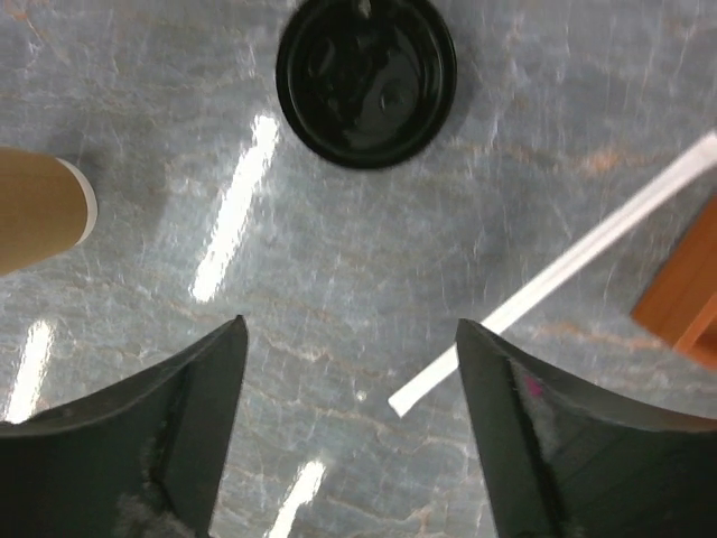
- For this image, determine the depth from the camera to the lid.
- 232 mm.
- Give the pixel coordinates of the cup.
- (39, 219)
